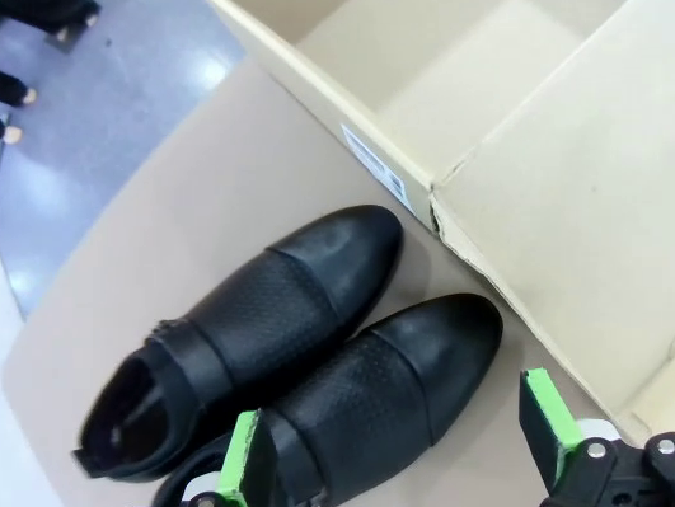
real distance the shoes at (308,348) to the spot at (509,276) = 130 millimeters
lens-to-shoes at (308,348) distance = 278 millimeters
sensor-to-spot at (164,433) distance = 249 millimeters
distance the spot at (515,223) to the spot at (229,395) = 183 millimeters
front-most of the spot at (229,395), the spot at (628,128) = the spot at (628,128)
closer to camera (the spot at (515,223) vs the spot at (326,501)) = the spot at (515,223)
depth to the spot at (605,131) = 199 millimeters
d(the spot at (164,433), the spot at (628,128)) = 311 millimeters
